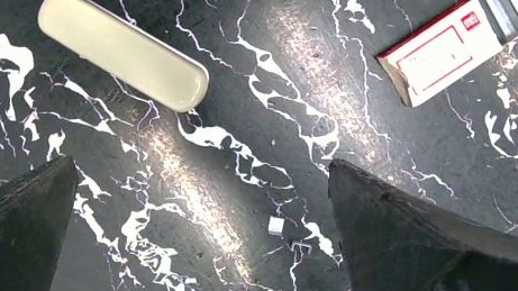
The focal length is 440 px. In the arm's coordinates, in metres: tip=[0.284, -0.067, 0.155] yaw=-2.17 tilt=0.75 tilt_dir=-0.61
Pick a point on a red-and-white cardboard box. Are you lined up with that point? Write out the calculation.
Red-and-white cardboard box: pixel (459, 41)
Going straight down, the gripper lands at: (199, 113)
Offset right in the picture ≈ 0.164 m
Offset up in the picture ≈ 0.050 m
Picture right, in the arm's axes = (cos(yaw), sin(yaw)) = (cos(-2.17), sin(-2.17)) = (-0.564, -0.826)
Picture up, in the arm's axes = (-sin(yaw), cos(yaw)) = (0.826, -0.564)
Move = offset right · picture right + offset up · picture up = 0.164 · (-0.564, -0.826) + 0.050 · (0.826, -0.564) = (-0.051, -0.164) m
New position = tip + move = (0.284, -0.067) + (-0.051, -0.164) = (0.233, -0.231) m
Length of the move = √((-0.051)² + (-0.164)²) = 0.172 m
Lined up (within 0.02 m)? 0.172 ≥ 0.02, so no
